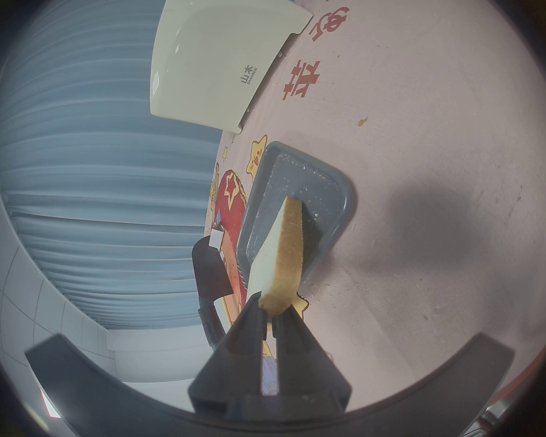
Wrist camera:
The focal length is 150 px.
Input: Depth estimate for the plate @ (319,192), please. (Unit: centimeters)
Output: 9.7
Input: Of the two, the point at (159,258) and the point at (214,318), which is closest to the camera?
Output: point at (214,318)
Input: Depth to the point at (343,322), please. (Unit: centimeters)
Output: 8.0
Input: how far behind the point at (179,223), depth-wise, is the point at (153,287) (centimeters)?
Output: 35.9
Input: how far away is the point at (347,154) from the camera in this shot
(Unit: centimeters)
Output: 8.1
